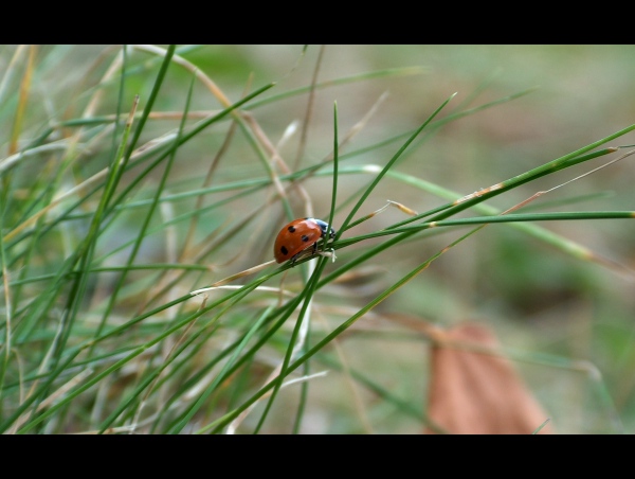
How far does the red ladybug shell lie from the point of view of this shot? approximately 13.2 cm
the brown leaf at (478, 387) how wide approximately 2.1 cm
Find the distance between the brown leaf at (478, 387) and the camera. approximately 17.5 cm
